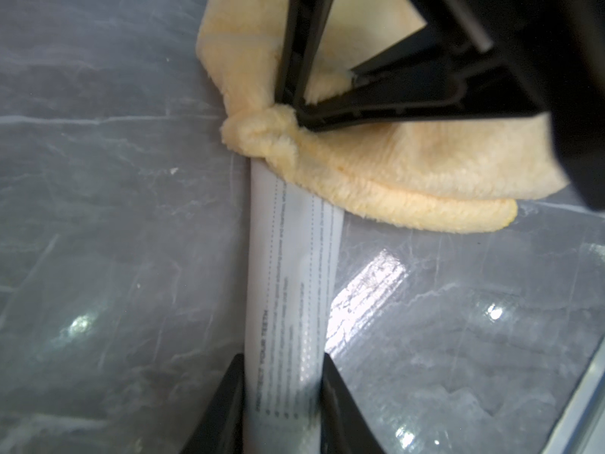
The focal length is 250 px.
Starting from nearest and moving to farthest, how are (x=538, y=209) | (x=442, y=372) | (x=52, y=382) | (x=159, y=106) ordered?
(x=52, y=382) → (x=159, y=106) → (x=442, y=372) → (x=538, y=209)

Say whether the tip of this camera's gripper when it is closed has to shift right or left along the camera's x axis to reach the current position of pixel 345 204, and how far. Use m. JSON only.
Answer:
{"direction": "right", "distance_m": 0.023}

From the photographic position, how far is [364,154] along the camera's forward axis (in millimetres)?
100

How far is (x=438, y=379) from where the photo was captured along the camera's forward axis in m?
0.121

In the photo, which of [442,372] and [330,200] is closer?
[330,200]

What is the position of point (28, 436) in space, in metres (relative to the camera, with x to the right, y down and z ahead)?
(-0.089, 0.063, 0.076)

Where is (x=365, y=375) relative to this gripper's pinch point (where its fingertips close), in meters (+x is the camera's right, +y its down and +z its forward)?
(0.033, 0.010, 0.015)

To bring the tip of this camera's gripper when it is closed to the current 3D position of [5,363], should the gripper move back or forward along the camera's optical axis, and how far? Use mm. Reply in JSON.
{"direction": "back", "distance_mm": 19}

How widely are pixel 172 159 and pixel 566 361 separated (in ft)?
0.707

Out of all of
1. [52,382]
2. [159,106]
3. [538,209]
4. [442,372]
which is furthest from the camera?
[538,209]

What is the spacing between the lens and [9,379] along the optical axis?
0.251 feet

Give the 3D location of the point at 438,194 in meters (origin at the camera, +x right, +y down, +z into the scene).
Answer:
(0.056, -0.013, 0.110)

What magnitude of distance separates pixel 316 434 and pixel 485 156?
0.114 meters

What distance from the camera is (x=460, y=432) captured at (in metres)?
0.120

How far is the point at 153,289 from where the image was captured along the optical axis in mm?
92

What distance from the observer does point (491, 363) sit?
5.12 inches

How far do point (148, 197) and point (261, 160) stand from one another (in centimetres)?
4.6

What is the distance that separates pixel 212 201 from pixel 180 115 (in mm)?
37

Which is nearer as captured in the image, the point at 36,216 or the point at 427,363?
the point at 36,216

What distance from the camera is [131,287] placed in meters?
0.090

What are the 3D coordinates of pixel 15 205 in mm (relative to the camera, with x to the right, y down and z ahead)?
(-102, -7, 83)

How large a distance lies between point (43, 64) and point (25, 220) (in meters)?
0.058

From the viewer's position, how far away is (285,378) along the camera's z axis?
81mm

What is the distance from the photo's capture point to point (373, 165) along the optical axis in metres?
0.101

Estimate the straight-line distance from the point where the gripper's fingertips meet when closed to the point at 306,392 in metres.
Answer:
0.016

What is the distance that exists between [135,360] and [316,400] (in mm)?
65
